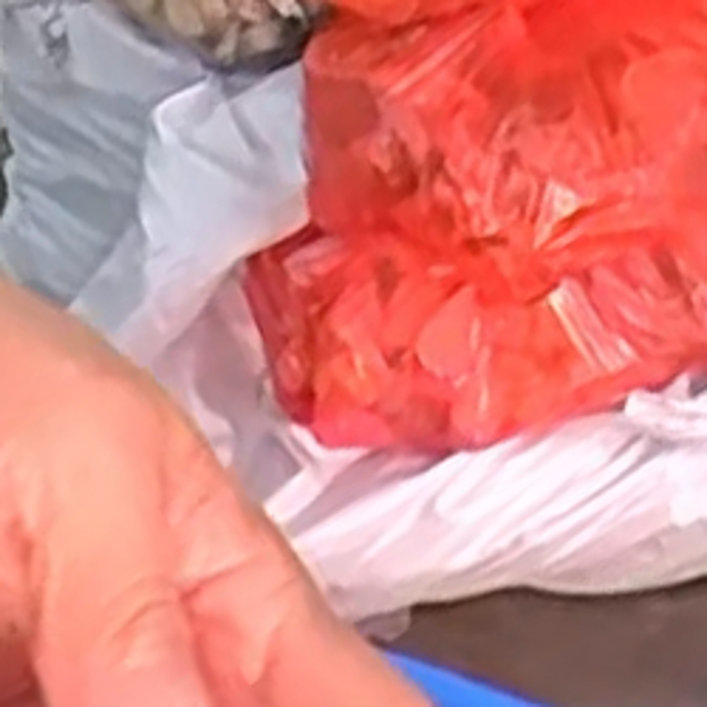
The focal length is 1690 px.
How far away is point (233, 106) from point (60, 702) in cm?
103.0

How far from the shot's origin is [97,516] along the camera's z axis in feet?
0.711

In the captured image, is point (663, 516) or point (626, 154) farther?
point (663, 516)

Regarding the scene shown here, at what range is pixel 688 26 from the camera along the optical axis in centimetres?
117.3

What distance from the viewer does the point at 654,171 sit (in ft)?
3.583

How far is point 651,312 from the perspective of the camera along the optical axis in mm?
1134

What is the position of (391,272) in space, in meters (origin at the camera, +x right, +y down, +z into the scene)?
(0.027, -0.056, 1.178)

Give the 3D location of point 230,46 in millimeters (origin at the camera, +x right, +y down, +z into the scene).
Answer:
(-96, -238, 1307)

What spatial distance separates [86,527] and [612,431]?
3.215ft

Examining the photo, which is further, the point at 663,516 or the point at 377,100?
the point at 663,516

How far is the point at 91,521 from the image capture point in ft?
0.711

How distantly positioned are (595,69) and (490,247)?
0.159 meters

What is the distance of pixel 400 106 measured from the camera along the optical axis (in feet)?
3.564

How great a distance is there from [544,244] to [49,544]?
0.907 meters

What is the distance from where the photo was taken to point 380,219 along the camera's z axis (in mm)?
1166

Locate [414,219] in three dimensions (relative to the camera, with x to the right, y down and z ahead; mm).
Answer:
(41, -92, 1153)

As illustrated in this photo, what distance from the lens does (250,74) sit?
51.43 inches

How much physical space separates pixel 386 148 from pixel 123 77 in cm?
35.2

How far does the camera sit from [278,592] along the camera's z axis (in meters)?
0.235
